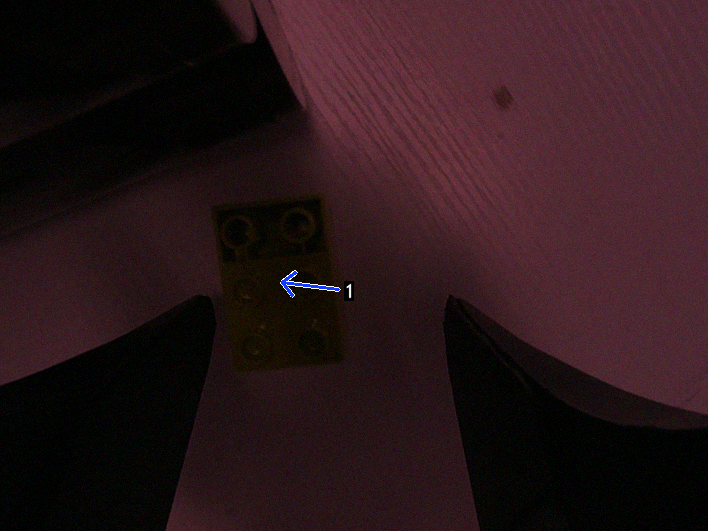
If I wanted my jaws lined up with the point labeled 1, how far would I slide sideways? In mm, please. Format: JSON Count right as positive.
{"right_mm": -12}
